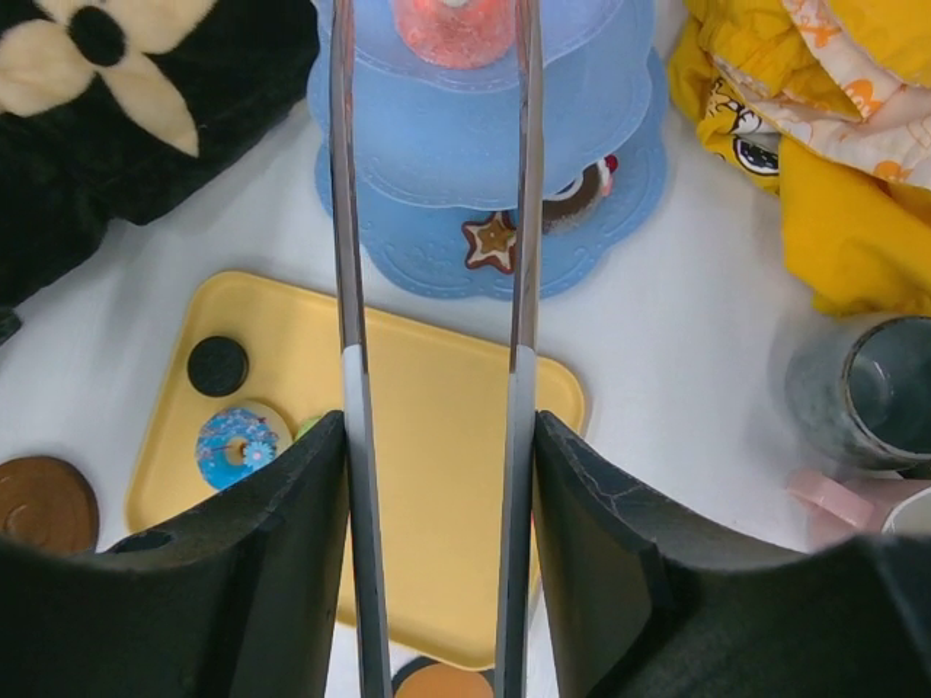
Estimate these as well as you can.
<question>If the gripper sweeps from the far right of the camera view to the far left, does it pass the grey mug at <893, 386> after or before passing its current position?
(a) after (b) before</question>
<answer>(b)</answer>
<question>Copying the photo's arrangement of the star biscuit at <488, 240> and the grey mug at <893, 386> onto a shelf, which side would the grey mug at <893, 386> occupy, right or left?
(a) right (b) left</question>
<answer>(a)</answer>
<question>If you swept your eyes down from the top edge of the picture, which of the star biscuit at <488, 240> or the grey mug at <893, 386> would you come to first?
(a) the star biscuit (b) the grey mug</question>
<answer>(a)</answer>
